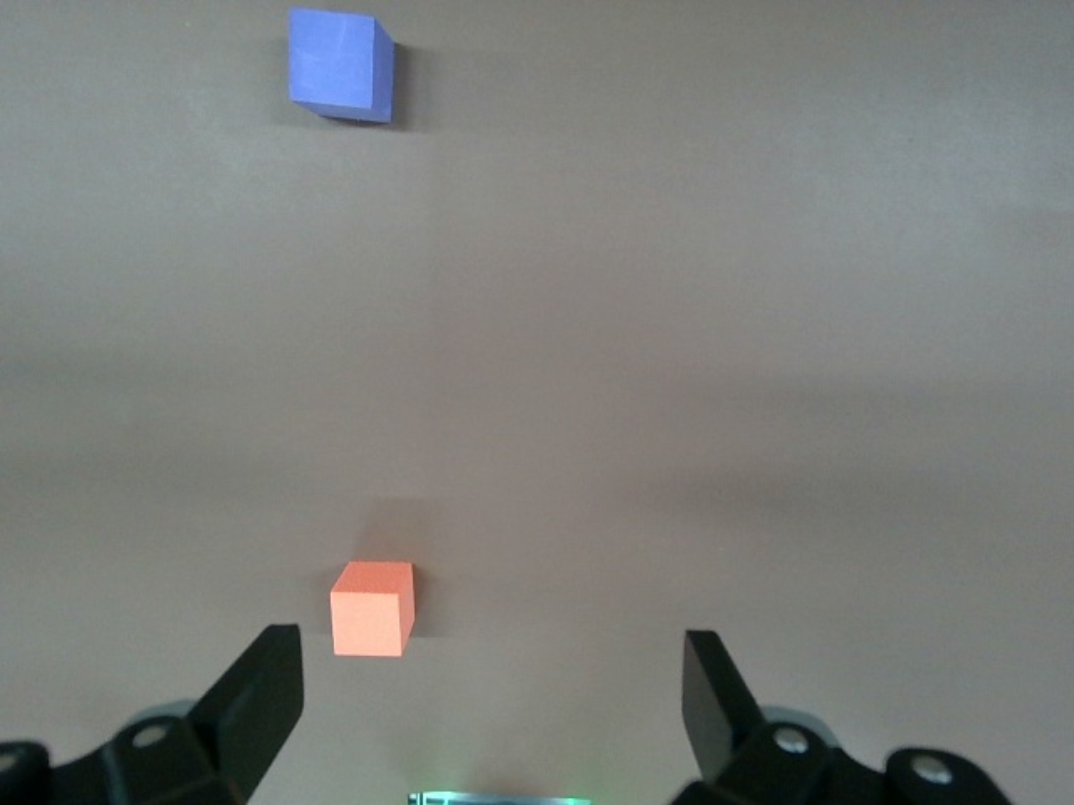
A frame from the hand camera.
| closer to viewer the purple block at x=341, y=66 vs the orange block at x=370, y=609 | the purple block |
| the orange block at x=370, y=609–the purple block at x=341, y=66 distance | 0.43 m |
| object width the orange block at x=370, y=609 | 0.08 m |
